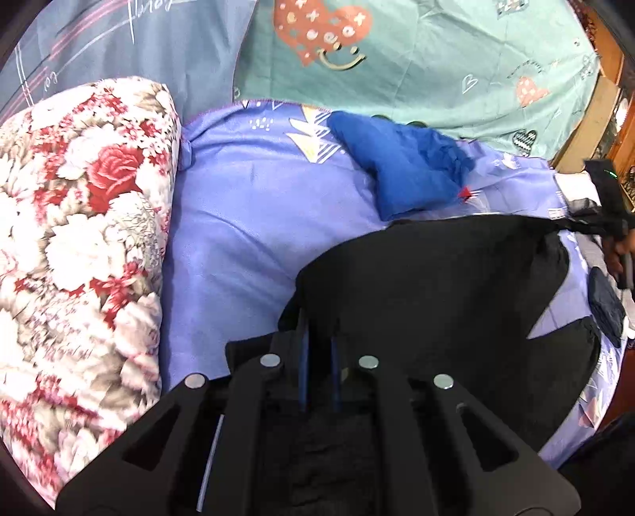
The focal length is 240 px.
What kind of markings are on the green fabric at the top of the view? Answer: It has heart designs, including a big orange-red one with white crosses and a smiley face.
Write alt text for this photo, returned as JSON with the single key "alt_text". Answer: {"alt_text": "View from above a black gripper of dark clothing and a bundled blue cloth on a purple bedsheet, with a floral pillow on the left."}
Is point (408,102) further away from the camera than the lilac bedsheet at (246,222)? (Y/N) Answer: Y
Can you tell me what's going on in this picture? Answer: Your black gripper is over a bed where a black garment and a bunched-up blue cloth lie on a purple sheet, with a hand holding another black device at the right edge.
